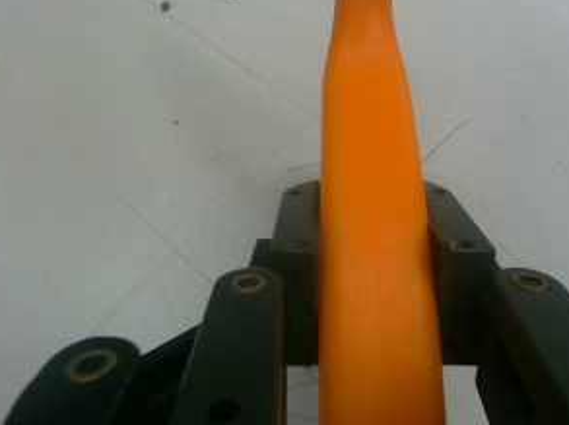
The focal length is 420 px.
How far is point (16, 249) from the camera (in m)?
0.183
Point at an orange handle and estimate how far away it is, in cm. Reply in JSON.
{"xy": [381, 381], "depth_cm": 7.2}
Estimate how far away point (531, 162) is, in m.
0.207
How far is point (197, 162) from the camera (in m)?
0.202
